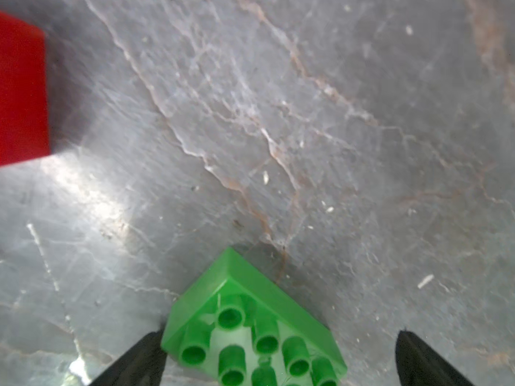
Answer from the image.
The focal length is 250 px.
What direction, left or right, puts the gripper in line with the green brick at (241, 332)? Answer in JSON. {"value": "left"}
